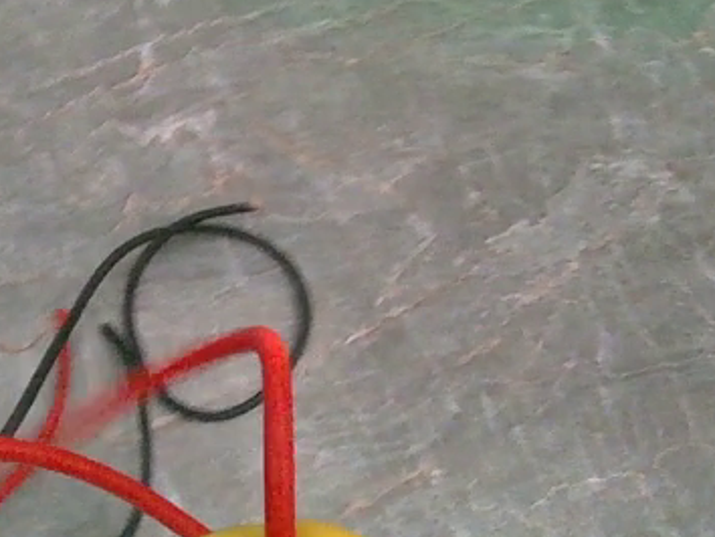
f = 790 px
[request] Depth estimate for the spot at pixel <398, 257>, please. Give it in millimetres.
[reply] It's roughly 278 mm from the lens.
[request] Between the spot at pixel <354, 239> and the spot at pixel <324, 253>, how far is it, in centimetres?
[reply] Somewhere around 1.3 cm.
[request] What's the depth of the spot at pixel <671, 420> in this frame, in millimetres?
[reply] Estimated at 296 mm.
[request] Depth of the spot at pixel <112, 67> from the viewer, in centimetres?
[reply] I'd estimate 26.2 cm.
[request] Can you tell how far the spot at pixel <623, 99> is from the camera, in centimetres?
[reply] I'd estimate 33.7 cm.
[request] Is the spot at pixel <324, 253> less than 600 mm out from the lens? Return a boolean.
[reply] true
